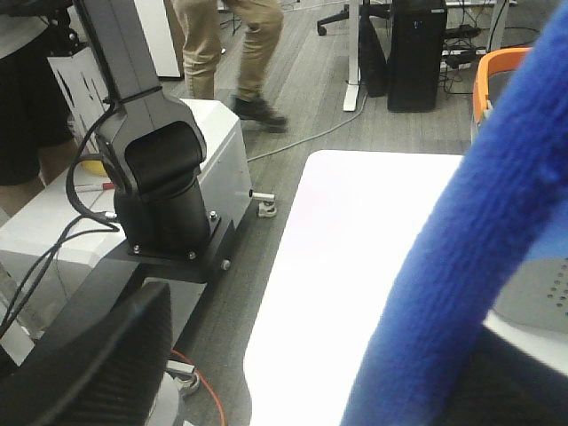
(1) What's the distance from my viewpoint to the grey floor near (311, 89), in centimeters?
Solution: Estimated at 245.5 centimeters.
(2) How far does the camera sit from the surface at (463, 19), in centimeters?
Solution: Approximately 271.0 centimeters.
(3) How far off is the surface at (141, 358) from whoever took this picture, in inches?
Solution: It's roughly 3.9 inches from the lens.
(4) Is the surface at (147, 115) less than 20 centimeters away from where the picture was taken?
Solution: No
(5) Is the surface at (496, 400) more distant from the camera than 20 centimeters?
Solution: No
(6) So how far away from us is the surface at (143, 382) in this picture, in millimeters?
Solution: It's roughly 99 millimeters from the lens.
